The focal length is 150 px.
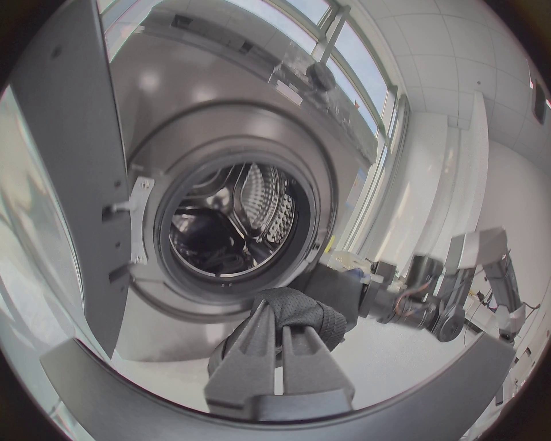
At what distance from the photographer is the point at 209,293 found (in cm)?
26.8

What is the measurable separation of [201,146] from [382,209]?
2448 millimetres

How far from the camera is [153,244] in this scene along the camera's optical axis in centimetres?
17.7

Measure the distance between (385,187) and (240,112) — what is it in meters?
2.375

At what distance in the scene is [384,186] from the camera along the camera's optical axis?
1.835m

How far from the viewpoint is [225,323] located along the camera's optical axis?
1.024 feet

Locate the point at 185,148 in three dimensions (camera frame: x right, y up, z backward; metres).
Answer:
(-0.115, 0.092, -0.162)

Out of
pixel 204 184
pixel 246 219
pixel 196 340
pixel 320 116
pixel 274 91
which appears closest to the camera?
pixel 274 91

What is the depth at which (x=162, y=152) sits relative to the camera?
5.83 inches

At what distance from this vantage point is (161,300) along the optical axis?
0.713 feet

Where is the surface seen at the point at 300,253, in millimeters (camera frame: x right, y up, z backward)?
(61, -80, -358)

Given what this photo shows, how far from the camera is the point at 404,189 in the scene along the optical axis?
1.757 meters

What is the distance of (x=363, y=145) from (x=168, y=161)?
0.403 m

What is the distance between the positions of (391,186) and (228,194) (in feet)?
7.751

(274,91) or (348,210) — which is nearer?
(274,91)

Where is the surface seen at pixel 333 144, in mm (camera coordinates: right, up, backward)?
(118, 154, -270)

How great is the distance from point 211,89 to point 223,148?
8.0cm

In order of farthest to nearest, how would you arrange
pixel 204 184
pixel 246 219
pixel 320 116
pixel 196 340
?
pixel 246 219
pixel 204 184
pixel 196 340
pixel 320 116

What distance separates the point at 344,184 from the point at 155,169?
0.372 meters

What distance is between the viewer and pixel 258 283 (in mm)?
356

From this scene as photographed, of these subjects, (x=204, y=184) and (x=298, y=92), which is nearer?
(x=298, y=92)

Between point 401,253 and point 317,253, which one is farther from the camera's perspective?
point 401,253

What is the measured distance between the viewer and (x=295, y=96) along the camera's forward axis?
0.628 ft
